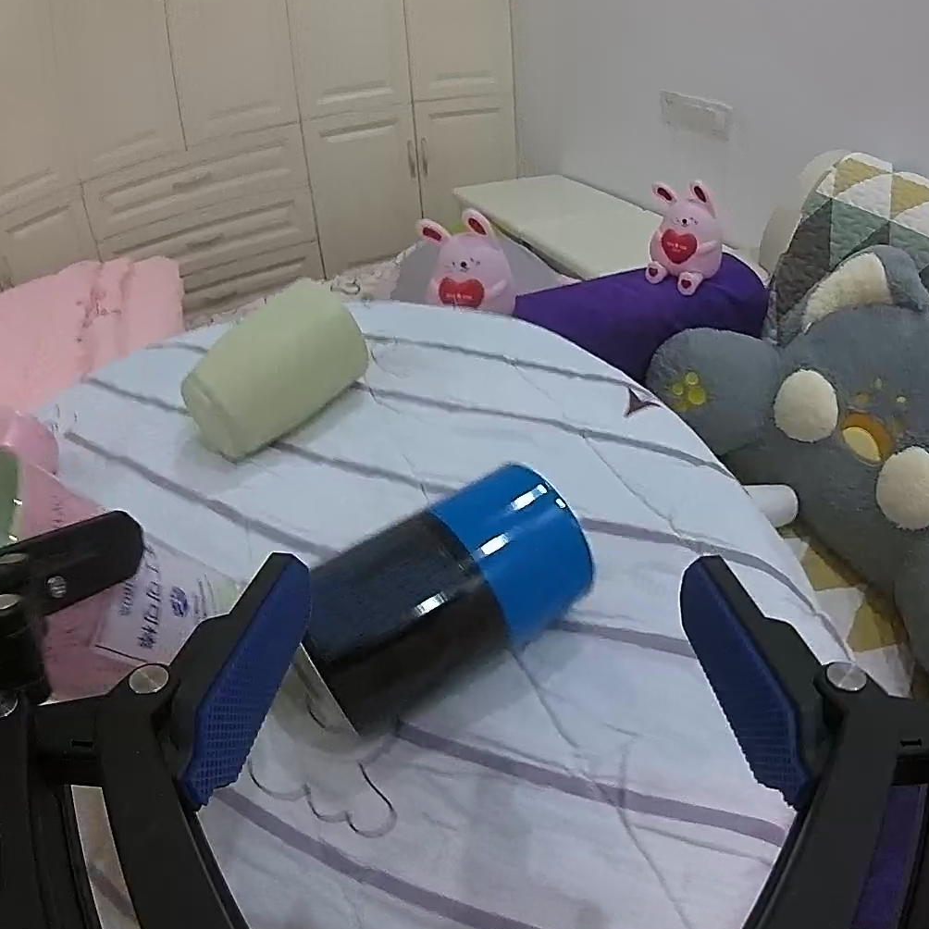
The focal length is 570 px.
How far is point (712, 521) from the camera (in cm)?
26.7
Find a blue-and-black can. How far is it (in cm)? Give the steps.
Position in the image: (475, 575)
Endpoints: (396, 526), (472, 663)
Span in pixels = √((472 - 396)² + (663 - 526)²) = 157 px
Actual span ≈ 5.5 cm
Distance from the camera = focal length × actual span / span in pixels = 570 × 5.5 / 157 = 20.0 cm
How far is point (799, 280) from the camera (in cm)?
77.4
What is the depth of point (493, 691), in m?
0.20
